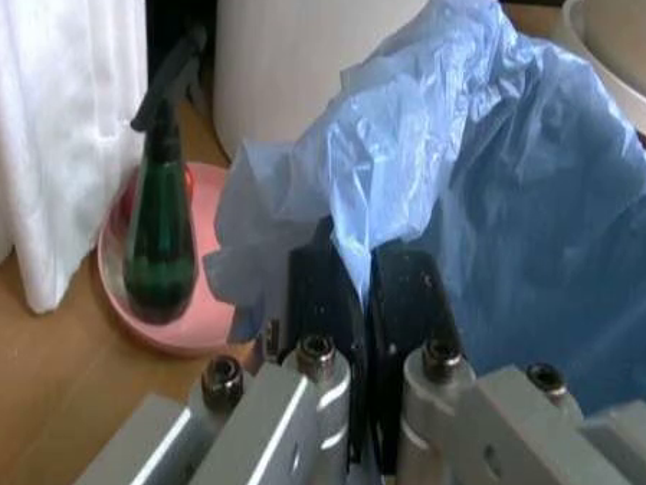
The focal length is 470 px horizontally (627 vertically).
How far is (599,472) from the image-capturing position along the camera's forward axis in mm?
64

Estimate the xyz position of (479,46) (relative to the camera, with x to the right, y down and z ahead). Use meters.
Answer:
(0.058, -0.055, 0.174)

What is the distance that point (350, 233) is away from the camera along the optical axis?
0.369 feet

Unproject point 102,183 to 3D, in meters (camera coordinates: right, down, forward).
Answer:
(-0.240, -0.048, 0.496)

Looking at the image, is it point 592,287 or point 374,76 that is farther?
point 592,287

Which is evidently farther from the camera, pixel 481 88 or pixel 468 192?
pixel 468 192

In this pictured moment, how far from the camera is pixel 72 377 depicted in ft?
1.467

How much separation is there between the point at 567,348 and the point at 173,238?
34.5cm

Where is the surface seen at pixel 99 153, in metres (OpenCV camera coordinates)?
(-0.235, -0.070, 0.478)

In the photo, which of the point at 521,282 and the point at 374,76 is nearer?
the point at 374,76

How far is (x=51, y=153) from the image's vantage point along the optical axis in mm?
416

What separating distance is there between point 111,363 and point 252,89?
0.947 ft

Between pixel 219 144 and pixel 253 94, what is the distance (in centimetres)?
11.3

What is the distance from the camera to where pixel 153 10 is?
73.4cm

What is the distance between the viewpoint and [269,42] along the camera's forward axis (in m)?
0.530

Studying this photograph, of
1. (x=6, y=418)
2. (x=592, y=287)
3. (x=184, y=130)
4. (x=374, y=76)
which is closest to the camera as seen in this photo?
(x=374, y=76)

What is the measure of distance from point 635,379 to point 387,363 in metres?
0.210

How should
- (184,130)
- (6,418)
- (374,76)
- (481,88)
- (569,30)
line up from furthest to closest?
(569,30), (184,130), (6,418), (481,88), (374,76)

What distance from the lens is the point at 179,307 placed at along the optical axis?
0.494m

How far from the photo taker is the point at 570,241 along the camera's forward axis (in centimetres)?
23.8

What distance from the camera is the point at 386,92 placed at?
5.13 inches

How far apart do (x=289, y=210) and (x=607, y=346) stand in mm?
208

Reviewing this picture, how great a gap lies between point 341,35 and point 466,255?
0.300 m
